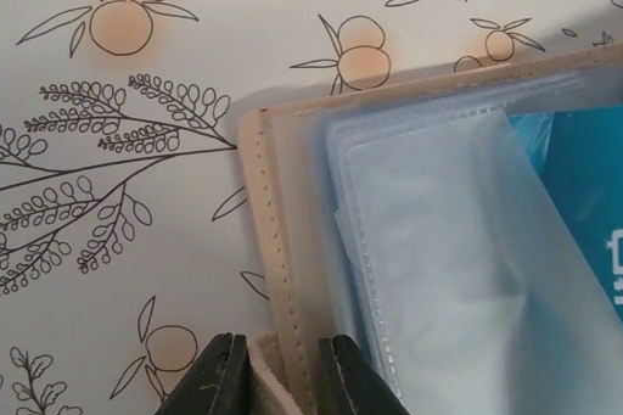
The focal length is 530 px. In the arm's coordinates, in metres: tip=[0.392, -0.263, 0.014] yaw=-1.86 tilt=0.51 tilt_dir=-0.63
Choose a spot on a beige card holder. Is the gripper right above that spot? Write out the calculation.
Beige card holder: at (299, 257)
Where the gripper would land: (284, 364)
Gap right in the picture: about 0.004 m
Gap up in the picture: about 0.019 m
Picture right, in the arm's axes = (cos(yaw), sin(yaw)) = (cos(-1.86), sin(-1.86)) = (-0.285, -0.958)
Picture up, in the arm's axes = (-sin(yaw), cos(yaw)) = (0.958, -0.285)
Move = gap right * picture right + gap up * picture up = 0.004 * (-0.285, -0.958) + 0.019 * (0.958, -0.285) = (0.017, -0.009) m
New position = tip + move = (0.392, -0.263) + (0.017, -0.009) = (0.409, -0.272) m
Length of the move = sqrt(0.017^2 + (-0.009)^2) = 0.019 m
Lined up (within 0.02 m)? 0.019 < 0.02, so yes
